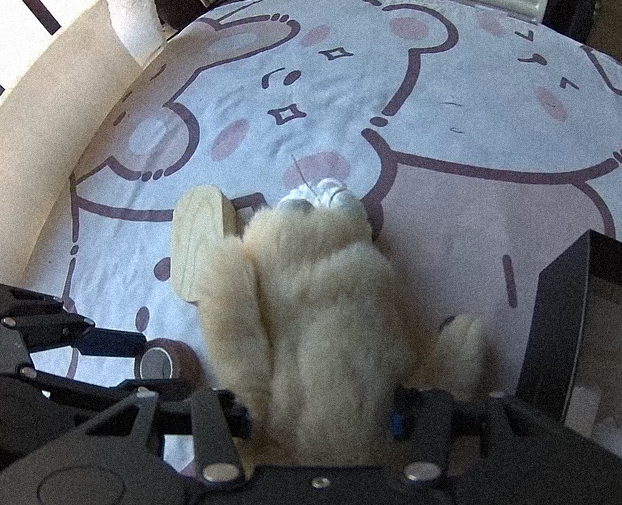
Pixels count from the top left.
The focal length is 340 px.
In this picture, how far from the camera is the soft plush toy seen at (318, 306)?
104 mm

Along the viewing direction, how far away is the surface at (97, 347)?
177 mm

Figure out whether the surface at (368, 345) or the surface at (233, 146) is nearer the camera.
the surface at (368, 345)

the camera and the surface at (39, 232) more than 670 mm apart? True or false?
false

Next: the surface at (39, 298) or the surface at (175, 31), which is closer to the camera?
the surface at (39, 298)

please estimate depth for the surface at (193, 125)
320 mm

